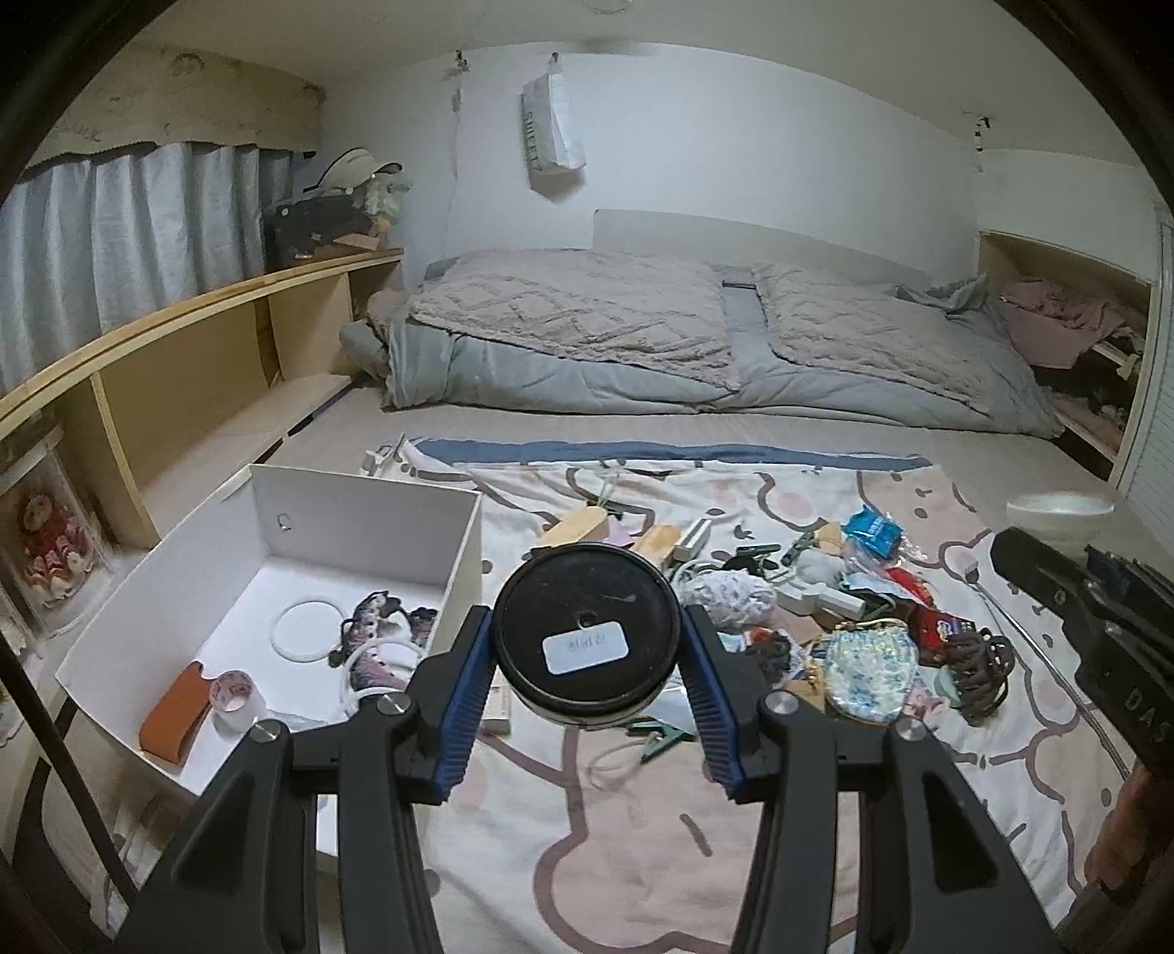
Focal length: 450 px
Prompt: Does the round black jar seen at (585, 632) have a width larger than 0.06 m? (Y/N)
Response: N

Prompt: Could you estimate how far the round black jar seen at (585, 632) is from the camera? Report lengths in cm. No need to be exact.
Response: about 10 cm

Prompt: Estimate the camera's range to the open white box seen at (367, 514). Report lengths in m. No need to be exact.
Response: about 0.39 m

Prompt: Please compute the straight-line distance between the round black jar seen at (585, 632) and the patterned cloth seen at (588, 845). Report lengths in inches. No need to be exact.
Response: about 9 in

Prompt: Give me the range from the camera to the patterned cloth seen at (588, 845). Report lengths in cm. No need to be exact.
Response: about 22 cm

